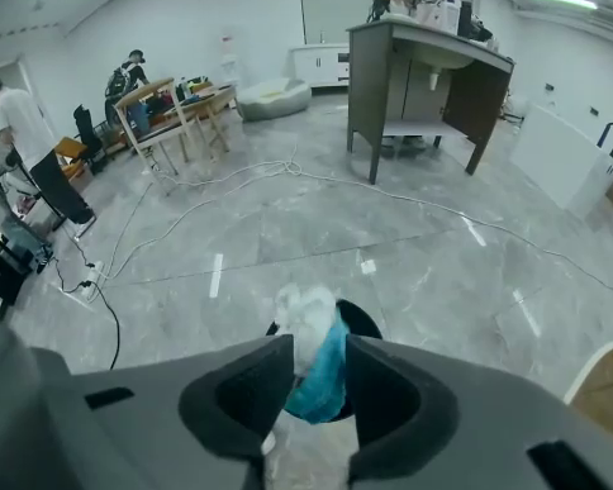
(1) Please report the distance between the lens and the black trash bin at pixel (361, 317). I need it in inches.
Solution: approximately 13.0 inches
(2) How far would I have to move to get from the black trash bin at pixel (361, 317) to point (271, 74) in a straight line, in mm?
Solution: approximately 3462 millimetres
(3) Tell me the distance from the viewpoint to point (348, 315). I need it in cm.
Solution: approximately 33.8 centimetres
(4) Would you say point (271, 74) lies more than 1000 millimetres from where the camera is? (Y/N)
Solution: Y
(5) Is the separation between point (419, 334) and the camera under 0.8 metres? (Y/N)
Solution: Y
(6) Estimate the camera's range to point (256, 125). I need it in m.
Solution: approximately 1.806 metres
